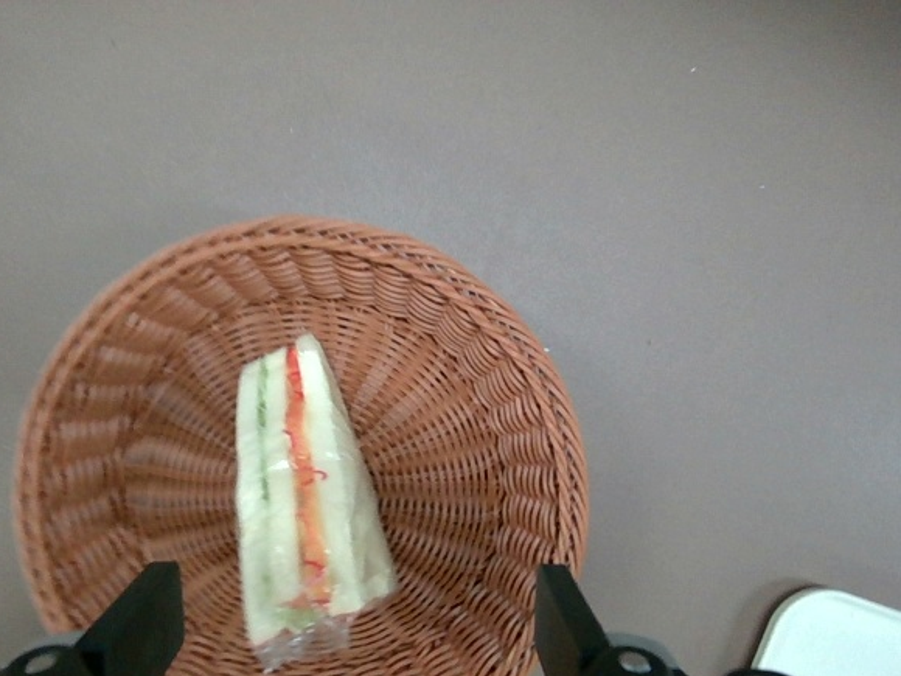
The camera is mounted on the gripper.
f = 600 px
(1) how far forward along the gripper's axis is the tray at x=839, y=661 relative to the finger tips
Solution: Close to 184 mm.
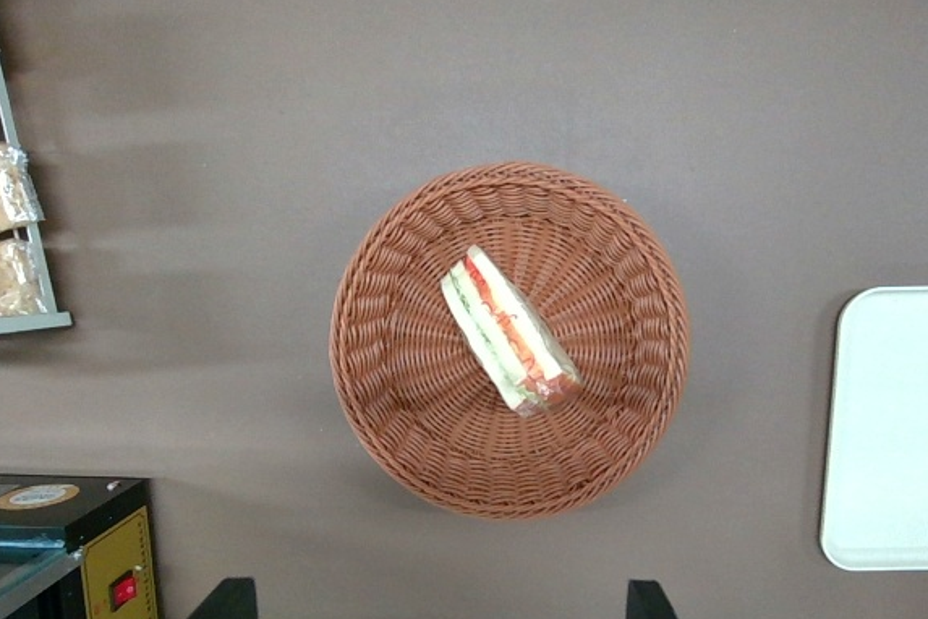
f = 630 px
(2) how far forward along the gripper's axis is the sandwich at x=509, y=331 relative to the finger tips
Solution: Close to 314 mm.
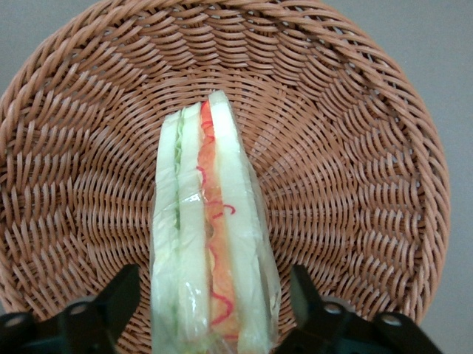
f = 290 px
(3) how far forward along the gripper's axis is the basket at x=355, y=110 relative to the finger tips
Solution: Close to 34 mm.
